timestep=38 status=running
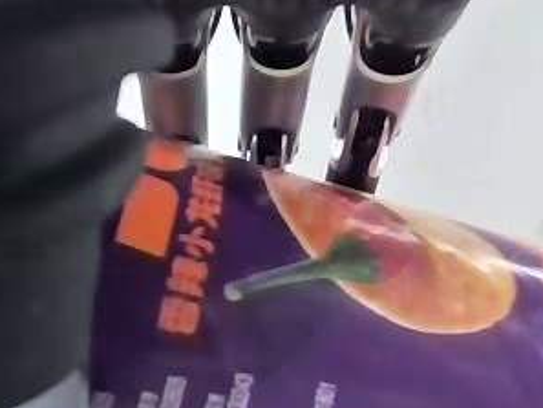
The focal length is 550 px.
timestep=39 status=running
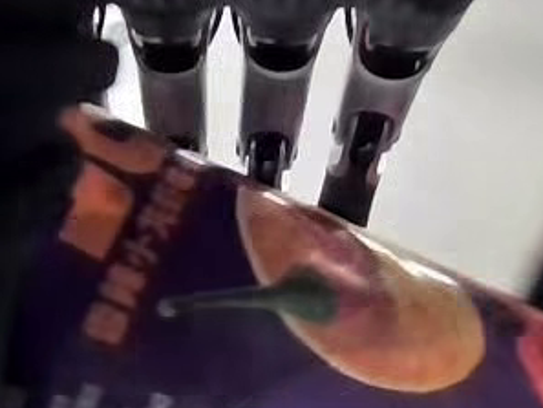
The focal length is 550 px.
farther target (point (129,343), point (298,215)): point (298,215)
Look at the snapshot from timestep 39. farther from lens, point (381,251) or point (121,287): point (381,251)
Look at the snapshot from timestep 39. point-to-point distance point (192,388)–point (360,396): 2.7cm
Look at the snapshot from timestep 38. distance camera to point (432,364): 9.3cm
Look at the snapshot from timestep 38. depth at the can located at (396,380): 9.0cm
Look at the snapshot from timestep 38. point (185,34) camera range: 9.7cm
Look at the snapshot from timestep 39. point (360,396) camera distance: 8.7cm
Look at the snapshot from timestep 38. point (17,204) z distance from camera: 5.0cm
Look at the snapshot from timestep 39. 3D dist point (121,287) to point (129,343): 0.9cm
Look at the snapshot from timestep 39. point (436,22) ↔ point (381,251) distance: 3.8cm
